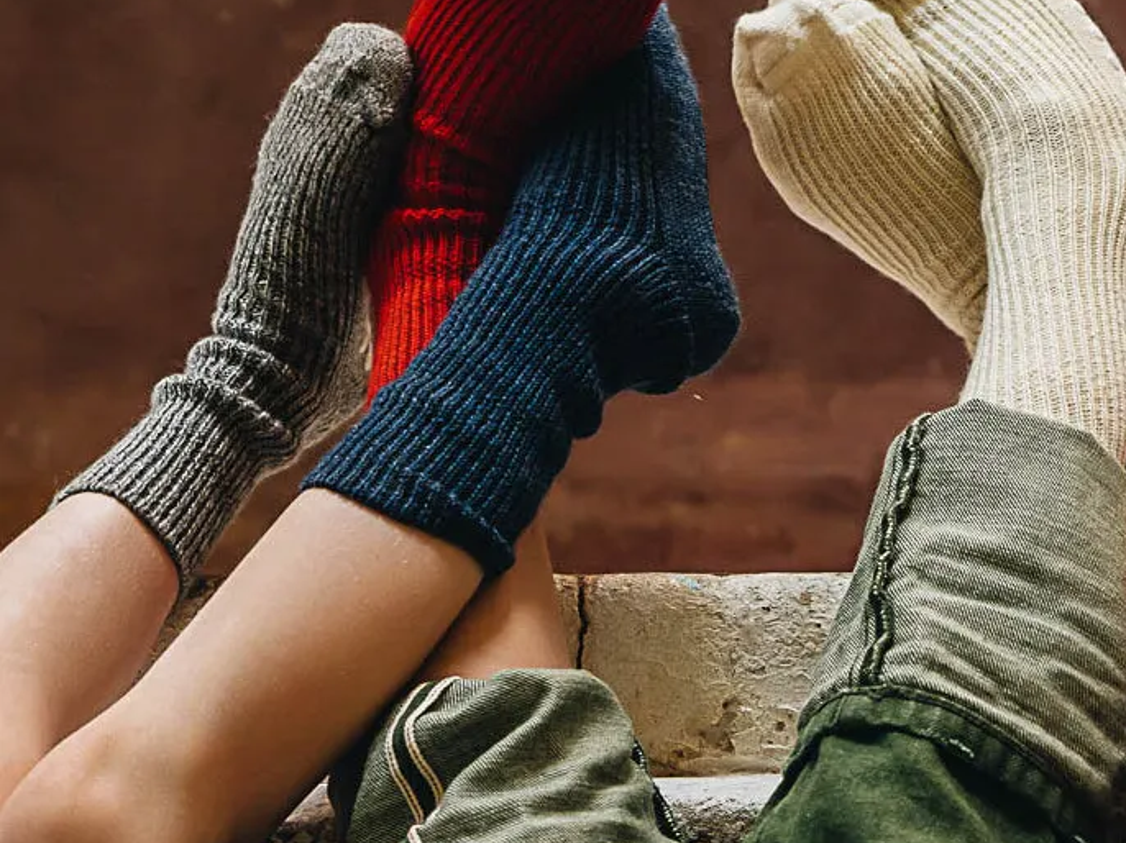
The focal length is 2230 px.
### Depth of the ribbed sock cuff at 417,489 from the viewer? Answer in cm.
approx. 98.9 cm

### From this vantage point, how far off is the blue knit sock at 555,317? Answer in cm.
approx. 107.7 cm

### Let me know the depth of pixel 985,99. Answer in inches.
approx. 47.4 in

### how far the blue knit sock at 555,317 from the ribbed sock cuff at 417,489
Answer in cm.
approx. 12.7 cm

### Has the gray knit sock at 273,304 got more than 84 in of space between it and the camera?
no

